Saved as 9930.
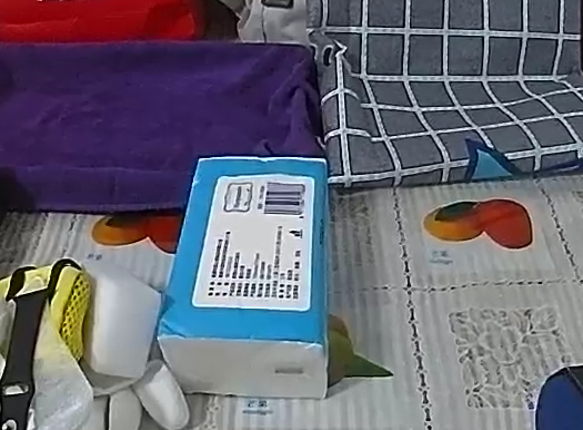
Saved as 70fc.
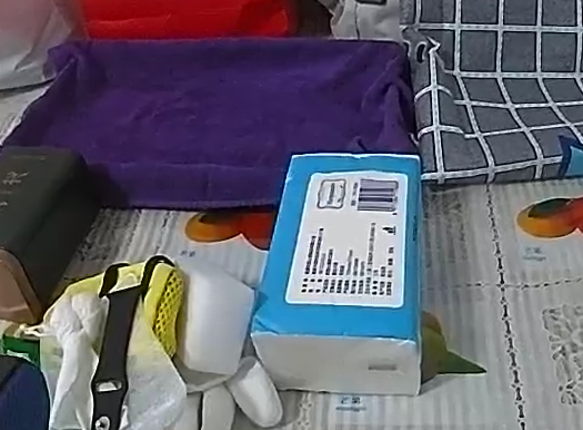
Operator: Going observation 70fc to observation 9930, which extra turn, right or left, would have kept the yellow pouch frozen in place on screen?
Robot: left
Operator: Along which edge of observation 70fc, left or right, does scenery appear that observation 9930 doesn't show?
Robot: left
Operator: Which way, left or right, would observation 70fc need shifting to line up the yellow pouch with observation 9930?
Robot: left
